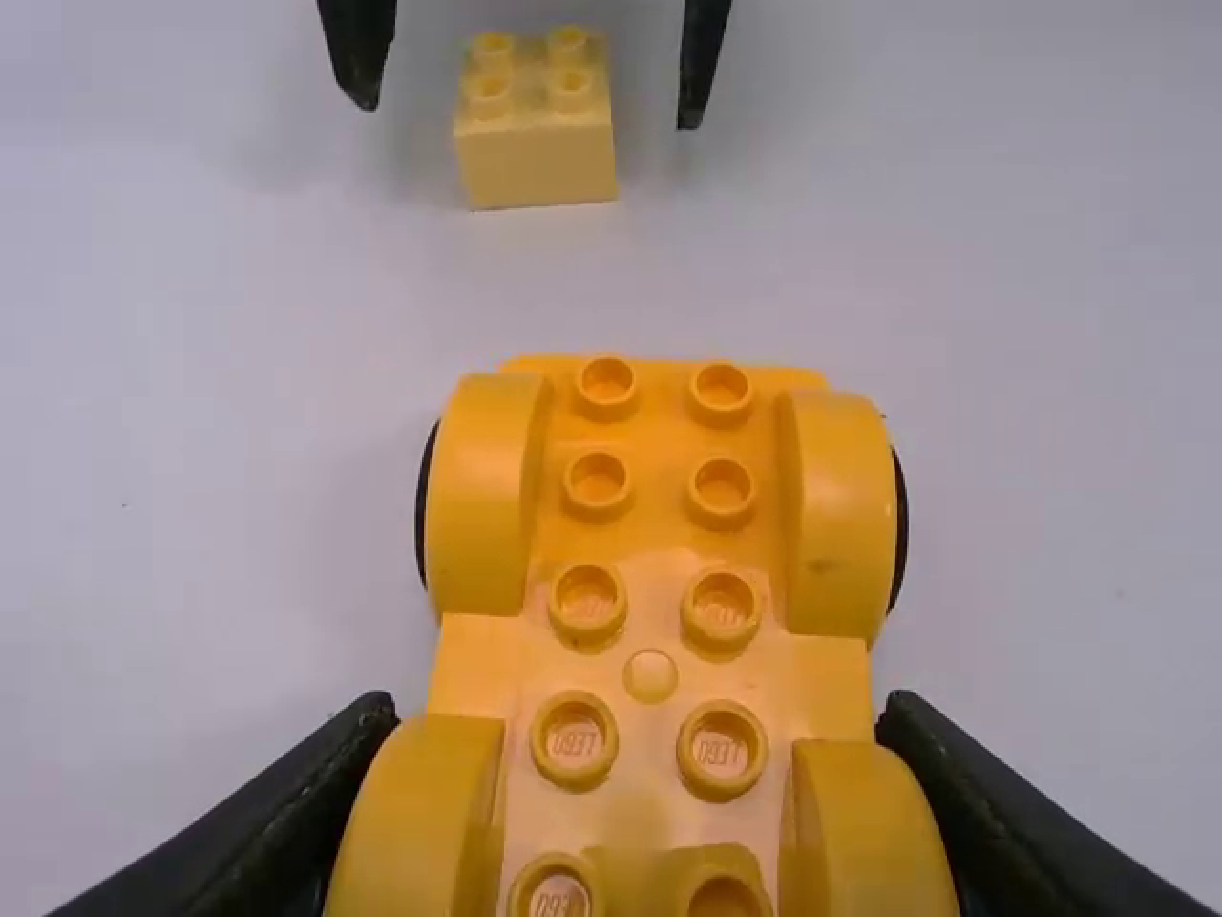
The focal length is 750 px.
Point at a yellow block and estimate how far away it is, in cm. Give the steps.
Location: (531, 119)
Edges: (526, 41), (537, 203)
Apparent size = sqrt((537 - 526)^2 + (203 - 41)^2) = 162 px
Real size: about 3.4 cm
Distance from the camera = focal length * real size / apparent size = 750 * 3.4 / 162 = 15.7 cm
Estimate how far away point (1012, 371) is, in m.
0.14
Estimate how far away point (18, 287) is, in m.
0.16
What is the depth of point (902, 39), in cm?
19.6
